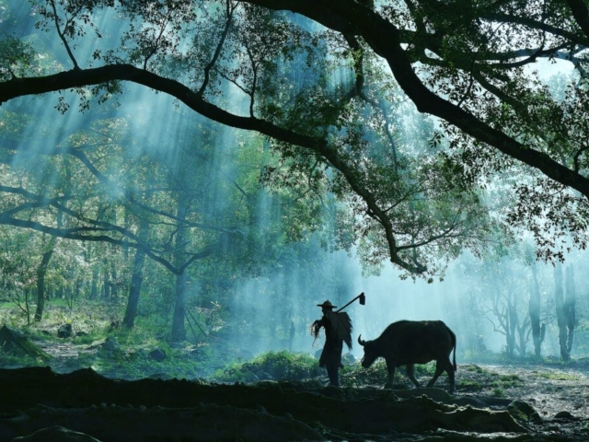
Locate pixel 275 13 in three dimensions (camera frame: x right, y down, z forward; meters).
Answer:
(-0.61, -6.68, 20.00)

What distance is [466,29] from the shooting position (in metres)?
12.2

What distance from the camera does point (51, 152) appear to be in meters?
29.2

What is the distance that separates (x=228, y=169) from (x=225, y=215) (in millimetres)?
2763

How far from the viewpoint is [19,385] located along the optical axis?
10680mm

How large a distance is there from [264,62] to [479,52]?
5740mm

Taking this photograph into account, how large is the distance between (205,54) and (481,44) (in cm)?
991

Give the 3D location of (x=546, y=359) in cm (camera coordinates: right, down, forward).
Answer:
(2068, 1138, 5106)

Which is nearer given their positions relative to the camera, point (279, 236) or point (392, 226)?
point (392, 226)

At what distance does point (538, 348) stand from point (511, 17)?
1733 inches

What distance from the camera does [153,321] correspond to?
51.9 metres

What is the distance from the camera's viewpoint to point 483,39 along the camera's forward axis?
42.0 feet

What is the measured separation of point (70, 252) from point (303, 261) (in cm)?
1762

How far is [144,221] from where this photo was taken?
3831cm

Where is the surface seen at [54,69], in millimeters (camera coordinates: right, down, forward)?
(-14177, -8952, 36750)

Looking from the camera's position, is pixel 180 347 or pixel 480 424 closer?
pixel 480 424

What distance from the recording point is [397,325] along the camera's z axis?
1928cm

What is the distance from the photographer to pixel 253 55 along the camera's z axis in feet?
51.8

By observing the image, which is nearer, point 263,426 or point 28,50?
point 263,426

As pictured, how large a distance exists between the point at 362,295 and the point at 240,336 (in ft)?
138

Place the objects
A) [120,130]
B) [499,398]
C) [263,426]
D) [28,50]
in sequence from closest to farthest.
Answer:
1. [263,426]
2. [499,398]
3. [28,50]
4. [120,130]

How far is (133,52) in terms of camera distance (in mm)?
16906

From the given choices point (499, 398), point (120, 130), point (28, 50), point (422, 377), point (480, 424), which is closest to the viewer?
point (480, 424)
